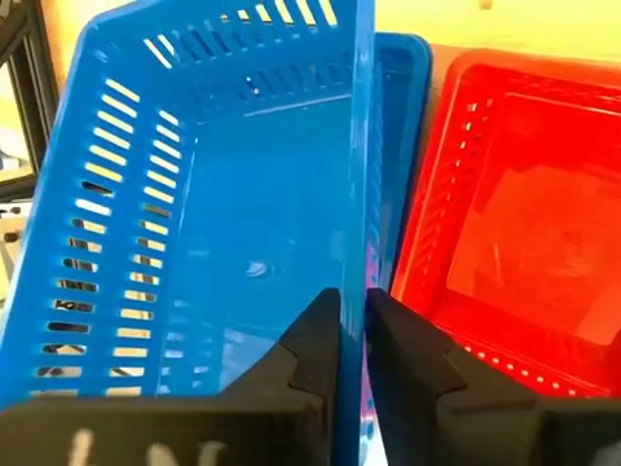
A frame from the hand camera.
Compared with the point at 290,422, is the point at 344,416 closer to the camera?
No
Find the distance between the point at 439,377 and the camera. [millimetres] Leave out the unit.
63
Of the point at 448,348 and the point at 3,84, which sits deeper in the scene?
point at 3,84
